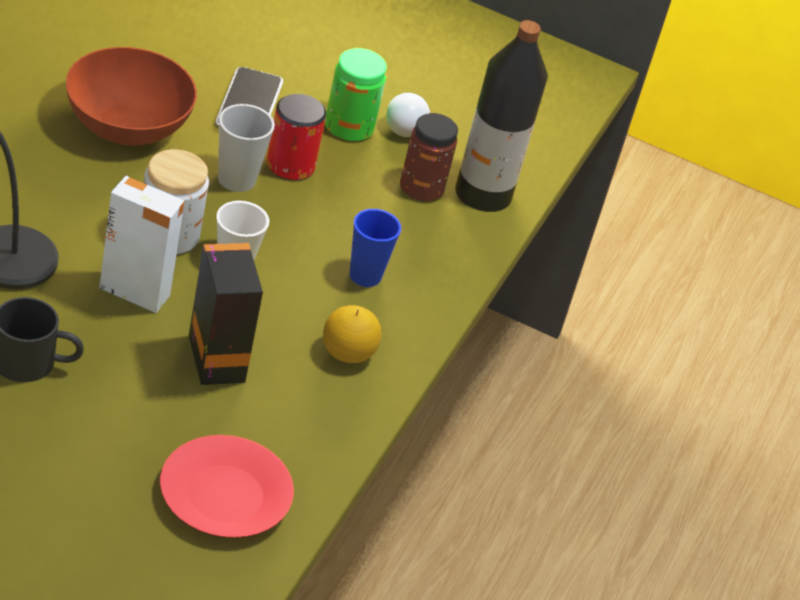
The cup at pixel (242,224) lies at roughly 3.0 metres from the camera.
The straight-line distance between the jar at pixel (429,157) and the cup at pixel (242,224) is 0.3 metres.
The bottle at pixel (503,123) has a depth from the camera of 3.1 metres.
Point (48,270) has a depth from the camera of 2.9 metres.
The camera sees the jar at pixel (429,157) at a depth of 3.1 metres.
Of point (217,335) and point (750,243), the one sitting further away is point (750,243).
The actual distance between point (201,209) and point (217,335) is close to 0.3 metres.
